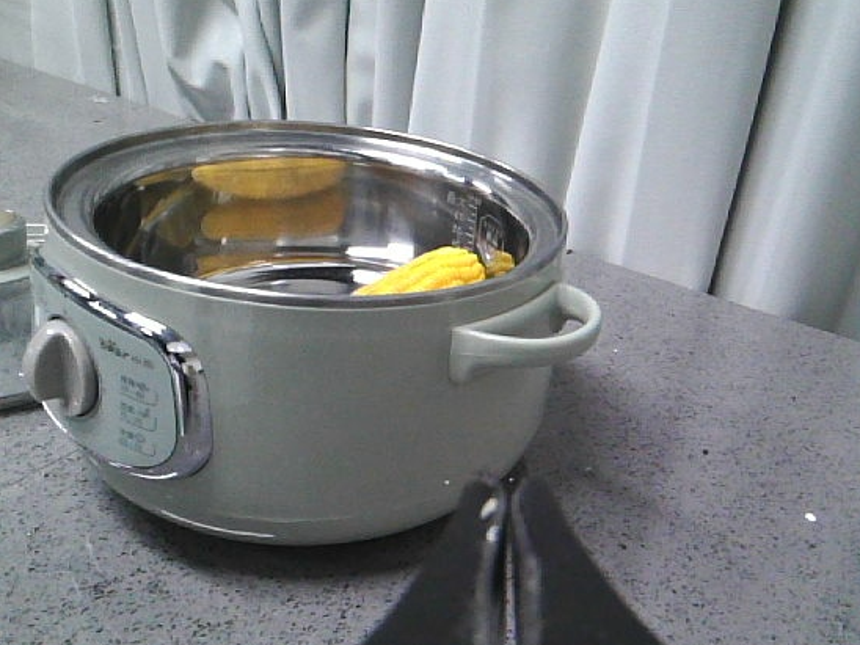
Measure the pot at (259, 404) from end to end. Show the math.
True size ≈ 21.8 cm
Edges: (36, 312), (572, 357)
Size in pixels = √((572 − 36)² + (357 − 312)²) = 538 px
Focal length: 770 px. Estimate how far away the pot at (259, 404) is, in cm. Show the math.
Depth = focal length × true size ÷ size in pixels = 770 × 21.8 ÷ 538 = 31.2 cm
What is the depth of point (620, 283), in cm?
66.2
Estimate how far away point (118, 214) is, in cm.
37.7
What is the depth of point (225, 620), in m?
0.312
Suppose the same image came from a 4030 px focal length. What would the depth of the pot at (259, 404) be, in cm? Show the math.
Depth = focal length × true size ÷ size in pixels = 4030 × 21.8 ÷ 538 = 163.3 cm
